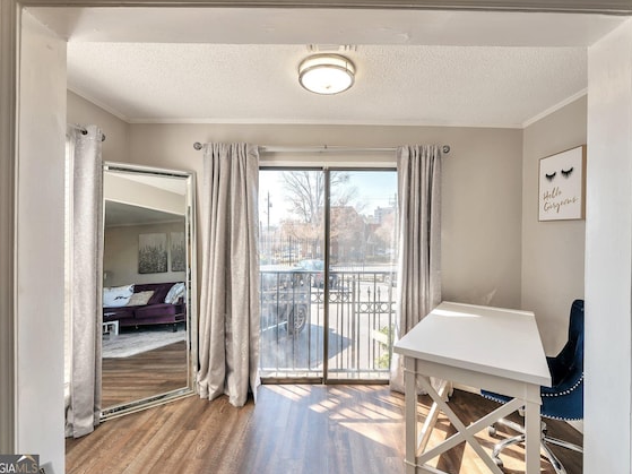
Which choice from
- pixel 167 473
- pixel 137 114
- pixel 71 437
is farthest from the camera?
pixel 137 114

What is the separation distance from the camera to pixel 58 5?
0.68m

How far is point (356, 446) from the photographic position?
6.17 feet

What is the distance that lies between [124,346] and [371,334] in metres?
2.03

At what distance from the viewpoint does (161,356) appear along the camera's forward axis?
2486mm

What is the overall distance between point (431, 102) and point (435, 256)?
1.20m

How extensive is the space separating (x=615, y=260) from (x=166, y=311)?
2.71 metres

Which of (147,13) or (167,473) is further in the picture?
(167,473)

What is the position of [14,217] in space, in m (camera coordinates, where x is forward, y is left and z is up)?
(0.68, 0.66, 0.04)

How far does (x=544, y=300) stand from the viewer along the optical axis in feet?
7.43

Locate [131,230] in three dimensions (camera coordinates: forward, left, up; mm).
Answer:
(2350, 1418, 51)

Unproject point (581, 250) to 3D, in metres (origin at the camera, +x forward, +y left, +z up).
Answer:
(1.95, -1.84, -0.09)

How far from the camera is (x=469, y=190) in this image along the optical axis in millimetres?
2538

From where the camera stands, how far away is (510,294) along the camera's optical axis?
8.23ft

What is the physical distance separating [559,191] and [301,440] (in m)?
2.55

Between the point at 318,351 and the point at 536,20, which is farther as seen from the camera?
the point at 318,351

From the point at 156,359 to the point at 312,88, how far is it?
239cm

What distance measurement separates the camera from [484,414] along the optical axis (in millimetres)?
2168

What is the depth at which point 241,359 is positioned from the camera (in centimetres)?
246

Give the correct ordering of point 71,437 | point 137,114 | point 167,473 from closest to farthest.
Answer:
1. point 167,473
2. point 71,437
3. point 137,114

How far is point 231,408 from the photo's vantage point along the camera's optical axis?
2341 millimetres

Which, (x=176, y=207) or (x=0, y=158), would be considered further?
(x=176, y=207)

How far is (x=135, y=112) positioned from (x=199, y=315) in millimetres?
1773
